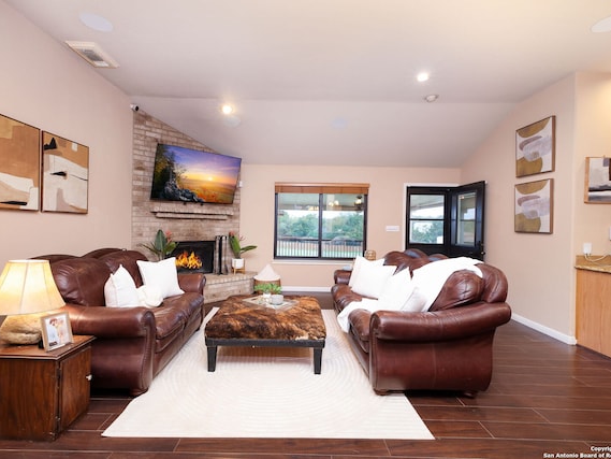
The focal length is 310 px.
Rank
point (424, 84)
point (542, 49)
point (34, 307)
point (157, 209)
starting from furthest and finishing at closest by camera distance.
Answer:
point (157, 209) > point (424, 84) > point (542, 49) > point (34, 307)

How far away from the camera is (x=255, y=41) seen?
9.57ft

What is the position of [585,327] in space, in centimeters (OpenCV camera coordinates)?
(309, 108, 355)

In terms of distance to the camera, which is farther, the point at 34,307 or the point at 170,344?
the point at 170,344

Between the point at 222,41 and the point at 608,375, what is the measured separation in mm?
4684

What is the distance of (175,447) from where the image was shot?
5.75 feet

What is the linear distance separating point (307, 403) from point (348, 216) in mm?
4468

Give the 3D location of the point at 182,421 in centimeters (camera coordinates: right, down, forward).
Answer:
(-81, 126, 198)

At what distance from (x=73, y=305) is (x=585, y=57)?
532cm

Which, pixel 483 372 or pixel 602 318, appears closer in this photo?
pixel 483 372

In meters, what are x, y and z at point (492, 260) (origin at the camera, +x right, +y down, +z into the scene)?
(3.00, 0.50, 5.11)

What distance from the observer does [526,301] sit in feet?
14.3

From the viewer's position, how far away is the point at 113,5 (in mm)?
2434

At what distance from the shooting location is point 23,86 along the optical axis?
8.45 feet

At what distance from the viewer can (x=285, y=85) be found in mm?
3887

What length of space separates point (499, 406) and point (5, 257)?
13.2 ft

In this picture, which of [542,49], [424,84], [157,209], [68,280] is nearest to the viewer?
[68,280]

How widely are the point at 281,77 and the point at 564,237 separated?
3.84 m

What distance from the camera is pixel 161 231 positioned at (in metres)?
4.64

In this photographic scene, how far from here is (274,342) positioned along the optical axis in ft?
8.50

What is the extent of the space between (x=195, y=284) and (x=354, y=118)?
3.45 meters

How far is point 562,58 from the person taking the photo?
332cm

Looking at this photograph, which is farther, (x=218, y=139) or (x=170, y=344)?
(x=218, y=139)
